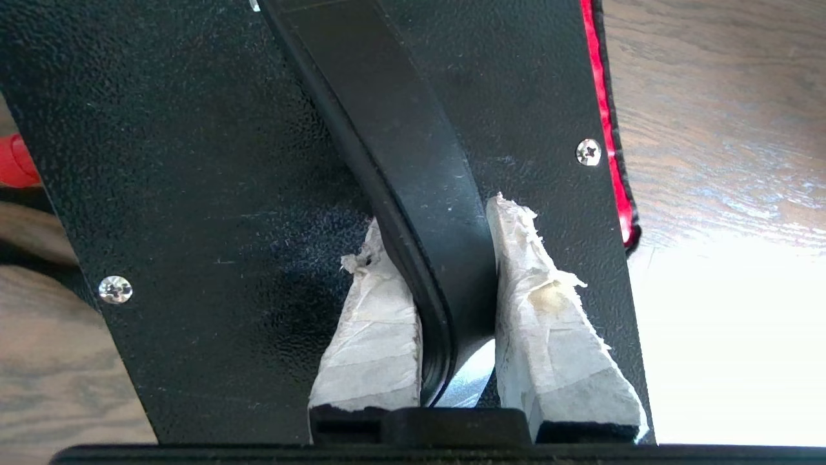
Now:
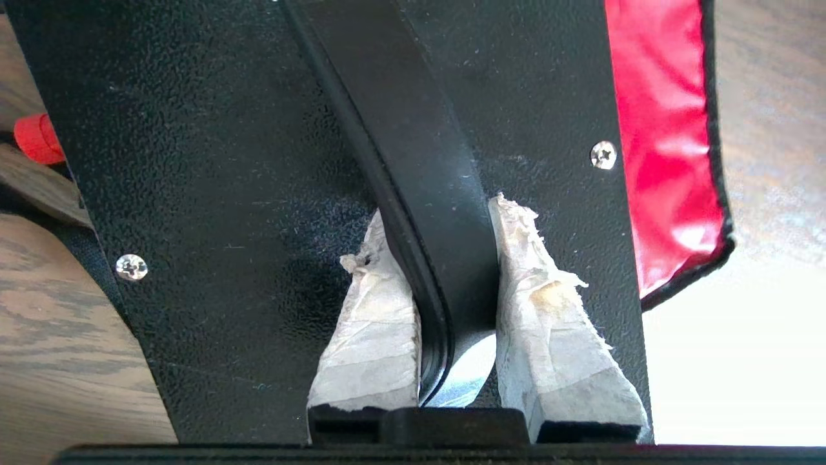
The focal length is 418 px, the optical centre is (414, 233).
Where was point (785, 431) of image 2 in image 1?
[728, 385]
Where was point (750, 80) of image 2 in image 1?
[638, 72]
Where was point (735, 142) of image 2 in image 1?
[634, 129]
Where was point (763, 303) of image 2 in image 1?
[688, 272]
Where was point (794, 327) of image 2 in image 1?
[720, 289]
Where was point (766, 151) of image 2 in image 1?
[666, 133]
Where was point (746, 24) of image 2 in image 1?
[625, 22]
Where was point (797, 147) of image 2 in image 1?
[692, 126]
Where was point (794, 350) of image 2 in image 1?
[724, 310]
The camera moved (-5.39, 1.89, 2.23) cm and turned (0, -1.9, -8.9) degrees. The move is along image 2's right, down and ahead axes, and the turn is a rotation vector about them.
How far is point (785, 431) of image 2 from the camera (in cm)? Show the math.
Match in image 1: (728, 385)
Lens distortion: small
Without the rotation = (728, 385) rotated by (0, 1.9, 8.9) degrees = (722, 438)
Parallax in x = 722 - 785 = -63 px
Pixels from centre = 722 - 414 = 308 px
Depth = (focal length * move right - pixels from centre * move ahead) / parallax = (418 * (-5.39) - 308 * 2.23) / (-63) = (-2253.02 - 686.84) / (-63) = -2939.86 / (-63) = 46.7 cm
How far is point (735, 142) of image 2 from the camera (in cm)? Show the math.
Match in image 1: (634, 129)
Lens distortion: small
Without the rotation = (634, 129) rotated by (0, 1.9, 8.9) degrees = (666, 164)
Parallax in x = 666 - 735 = -69 px
Pixels from centre = 666 - 414 = 252 px
Depth = (focal length * move right - pixels from centre * move ahead) / parallax = (418 * (-5.39) - 252 * 2.23) / (-69) = (-2253.02 - 561.96) / (-69) = -2814.98 / (-69) = 40.8 cm
